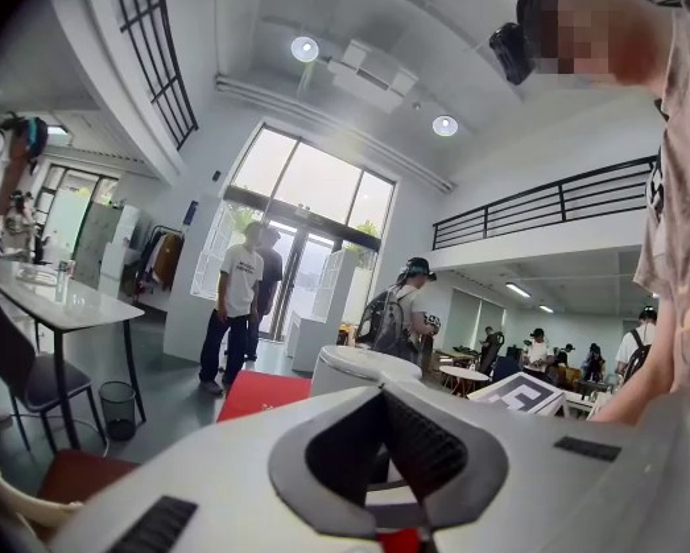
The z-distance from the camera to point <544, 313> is 12.6 feet.
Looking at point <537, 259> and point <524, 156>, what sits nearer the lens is point <537, 259>.
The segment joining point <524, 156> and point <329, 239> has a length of 12.6 feet.
